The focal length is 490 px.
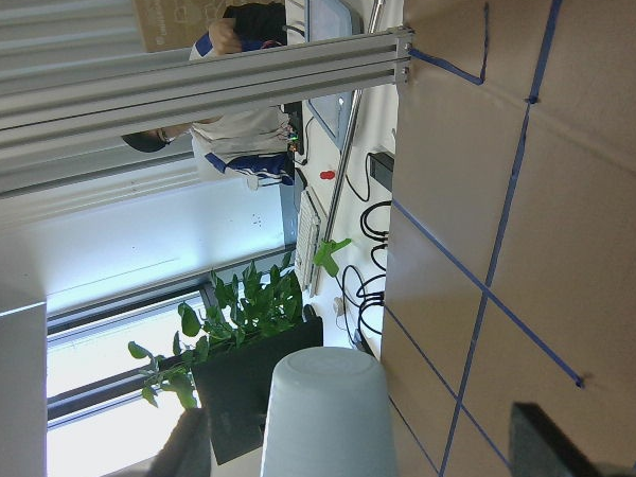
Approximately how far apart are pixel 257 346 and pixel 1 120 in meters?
0.730

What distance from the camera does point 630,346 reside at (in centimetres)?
44.9

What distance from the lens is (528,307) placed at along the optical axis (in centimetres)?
56.5

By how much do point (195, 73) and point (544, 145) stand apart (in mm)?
370

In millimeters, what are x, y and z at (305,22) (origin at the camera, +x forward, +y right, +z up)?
(1041, -26, 456)

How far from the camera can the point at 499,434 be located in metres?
0.698

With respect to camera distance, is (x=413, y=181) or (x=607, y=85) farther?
(x=413, y=181)

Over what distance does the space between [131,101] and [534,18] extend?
0.407 m

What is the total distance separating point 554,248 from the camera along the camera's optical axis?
0.503 meters

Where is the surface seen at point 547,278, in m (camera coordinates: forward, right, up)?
(0.525, 0.245, -0.042)

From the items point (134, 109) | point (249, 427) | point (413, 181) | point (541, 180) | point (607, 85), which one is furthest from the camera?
point (249, 427)

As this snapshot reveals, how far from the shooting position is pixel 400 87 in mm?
679

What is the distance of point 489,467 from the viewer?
0.749 m

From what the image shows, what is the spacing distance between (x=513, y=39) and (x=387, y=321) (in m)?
0.604

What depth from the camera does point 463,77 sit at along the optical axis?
559mm

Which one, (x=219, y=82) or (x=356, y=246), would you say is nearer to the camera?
(x=219, y=82)

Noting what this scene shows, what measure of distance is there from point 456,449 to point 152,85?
734mm

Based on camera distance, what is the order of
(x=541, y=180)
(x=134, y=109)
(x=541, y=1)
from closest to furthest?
(x=541, y=1) < (x=541, y=180) < (x=134, y=109)

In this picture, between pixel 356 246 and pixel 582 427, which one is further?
pixel 356 246

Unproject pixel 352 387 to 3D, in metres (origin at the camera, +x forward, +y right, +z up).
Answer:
(0.229, 0.016, -0.069)

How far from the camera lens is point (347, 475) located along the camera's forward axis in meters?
0.211

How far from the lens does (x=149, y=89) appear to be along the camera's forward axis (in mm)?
528

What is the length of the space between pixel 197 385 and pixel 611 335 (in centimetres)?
85.6
